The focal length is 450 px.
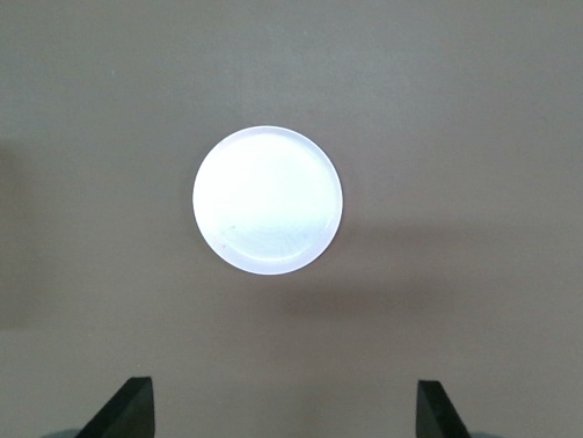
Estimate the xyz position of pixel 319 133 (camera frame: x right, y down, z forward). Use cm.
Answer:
(3.5, -10.5, 55.6)

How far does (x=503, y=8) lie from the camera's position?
0.51 metres

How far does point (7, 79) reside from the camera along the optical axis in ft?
1.90

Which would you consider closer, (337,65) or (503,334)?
(337,65)

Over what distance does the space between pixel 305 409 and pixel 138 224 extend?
0.34 metres

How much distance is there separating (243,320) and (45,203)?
30.1 cm

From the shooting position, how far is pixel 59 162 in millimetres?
592

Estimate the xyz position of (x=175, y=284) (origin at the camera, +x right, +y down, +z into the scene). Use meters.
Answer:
(-0.154, 0.087, 0.606)

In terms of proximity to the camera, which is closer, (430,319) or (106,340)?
(430,319)

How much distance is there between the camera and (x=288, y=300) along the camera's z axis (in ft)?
1.95

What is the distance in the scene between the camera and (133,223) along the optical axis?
0.60 meters

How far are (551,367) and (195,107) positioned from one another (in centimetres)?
57.9

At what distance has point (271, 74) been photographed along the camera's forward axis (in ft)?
1.80

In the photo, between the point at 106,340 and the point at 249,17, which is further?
the point at 106,340

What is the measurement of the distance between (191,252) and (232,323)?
0.364 feet

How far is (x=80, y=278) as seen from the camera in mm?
616

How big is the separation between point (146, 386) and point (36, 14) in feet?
1.90

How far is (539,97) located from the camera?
0.53 meters

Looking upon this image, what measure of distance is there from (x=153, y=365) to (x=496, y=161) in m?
0.53

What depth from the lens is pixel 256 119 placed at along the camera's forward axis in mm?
561

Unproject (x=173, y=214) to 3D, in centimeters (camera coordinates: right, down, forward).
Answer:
(-15.2, -0.5, 59.0)

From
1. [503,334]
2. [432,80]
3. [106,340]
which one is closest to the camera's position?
[432,80]

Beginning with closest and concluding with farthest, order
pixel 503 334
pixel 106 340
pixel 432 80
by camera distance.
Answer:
1. pixel 432 80
2. pixel 503 334
3. pixel 106 340
